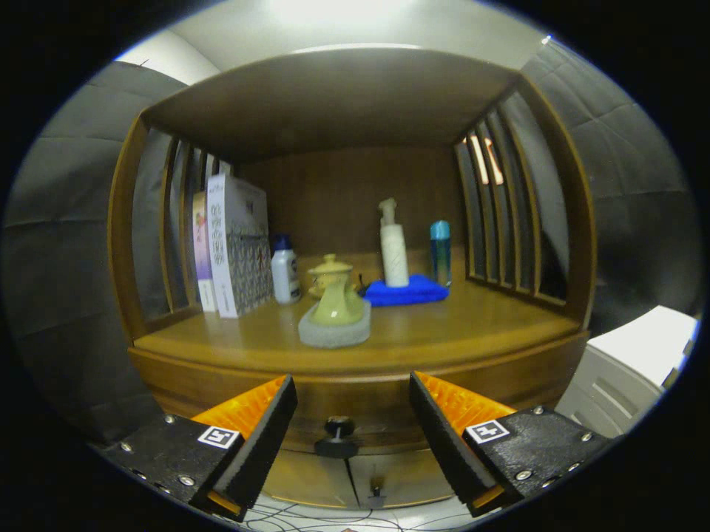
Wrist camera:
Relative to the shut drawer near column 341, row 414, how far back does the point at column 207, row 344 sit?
5.6 centimetres

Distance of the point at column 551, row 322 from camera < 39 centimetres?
yes

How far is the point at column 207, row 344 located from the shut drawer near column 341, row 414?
17.1 centimetres

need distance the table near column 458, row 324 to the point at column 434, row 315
4.7 centimetres

